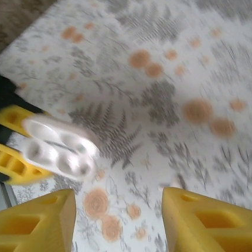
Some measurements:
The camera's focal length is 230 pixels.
1. Could you tell me how far to the left or right the open case at (x=60, y=149) is from the fingers? Round it. Write numbers in words.
Four centimetres left.
